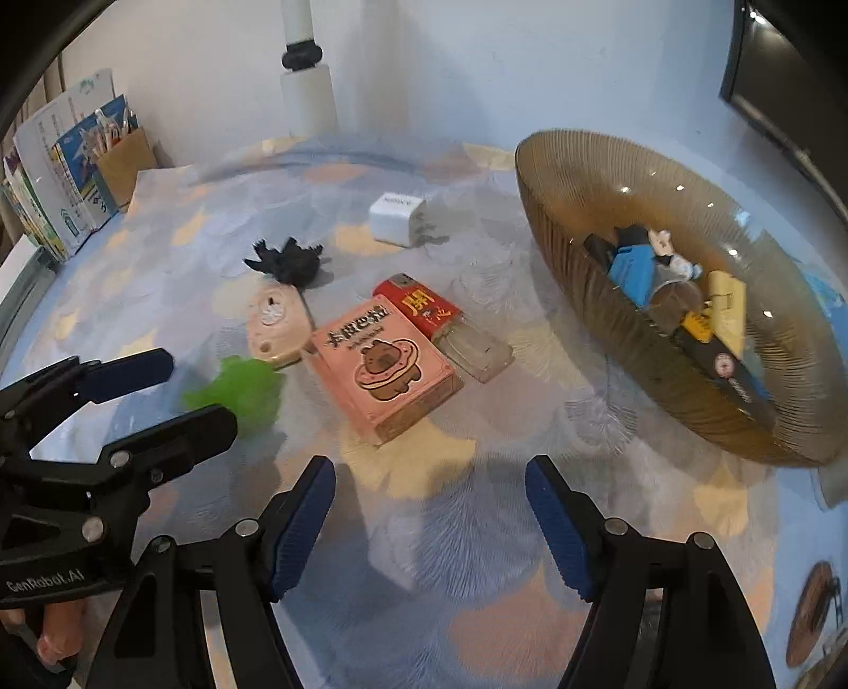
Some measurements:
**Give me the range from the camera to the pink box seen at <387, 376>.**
I'd estimate 12.5 centimetres.

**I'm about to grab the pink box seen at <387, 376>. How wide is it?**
About 4.4 centimetres, judging by the image.

